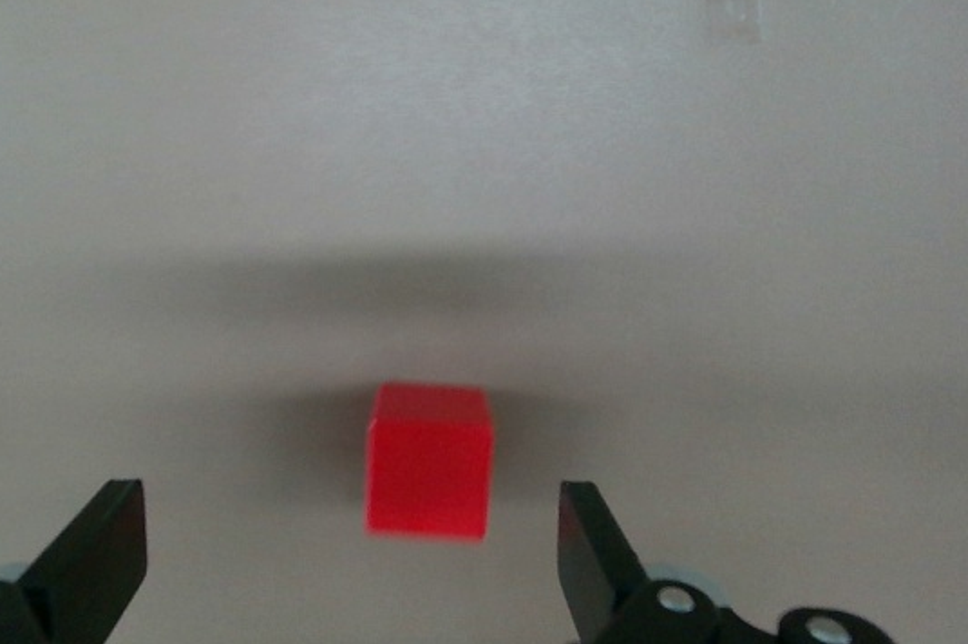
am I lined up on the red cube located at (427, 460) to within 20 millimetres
no
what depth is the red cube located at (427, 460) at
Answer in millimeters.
approx. 275 millimetres
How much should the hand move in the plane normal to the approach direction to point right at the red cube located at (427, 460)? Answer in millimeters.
22 millimetres right and 37 millimetres down
